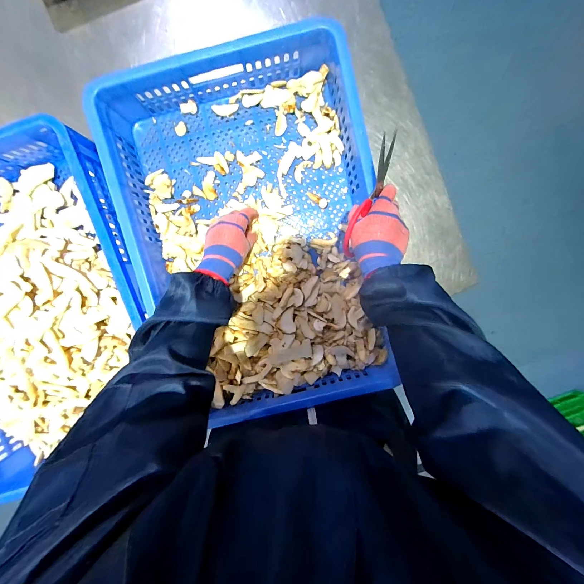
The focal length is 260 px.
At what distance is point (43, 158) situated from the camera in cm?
48.7

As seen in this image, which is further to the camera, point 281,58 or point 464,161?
point 464,161

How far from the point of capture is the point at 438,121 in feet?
5.844

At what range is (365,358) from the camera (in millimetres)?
498

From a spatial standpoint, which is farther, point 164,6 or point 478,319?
point 478,319

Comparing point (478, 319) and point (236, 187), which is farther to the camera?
point (478, 319)

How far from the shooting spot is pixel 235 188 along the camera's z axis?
19.99 inches

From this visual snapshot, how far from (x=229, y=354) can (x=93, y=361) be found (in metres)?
0.242

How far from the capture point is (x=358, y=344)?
50.5 centimetres

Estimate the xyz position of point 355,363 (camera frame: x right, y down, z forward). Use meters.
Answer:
(0.122, 0.138, 0.510)

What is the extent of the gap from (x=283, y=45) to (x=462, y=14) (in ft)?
5.922

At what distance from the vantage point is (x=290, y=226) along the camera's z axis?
20.37 inches

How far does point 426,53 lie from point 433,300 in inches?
82.59

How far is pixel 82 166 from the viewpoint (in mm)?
427

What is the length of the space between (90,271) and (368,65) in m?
0.649

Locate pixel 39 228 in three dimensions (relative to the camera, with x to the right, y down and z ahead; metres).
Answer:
(-0.490, -0.124, 0.510)

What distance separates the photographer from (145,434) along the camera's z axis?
8.88 inches

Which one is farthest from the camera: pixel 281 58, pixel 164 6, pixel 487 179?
pixel 487 179

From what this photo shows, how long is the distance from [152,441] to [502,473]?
27.4cm

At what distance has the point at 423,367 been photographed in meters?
0.275

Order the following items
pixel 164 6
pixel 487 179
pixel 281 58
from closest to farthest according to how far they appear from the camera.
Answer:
pixel 281 58, pixel 164 6, pixel 487 179

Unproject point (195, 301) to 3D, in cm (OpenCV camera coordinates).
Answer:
(-12.9, 1.3, 35.2)

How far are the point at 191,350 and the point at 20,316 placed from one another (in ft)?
1.083
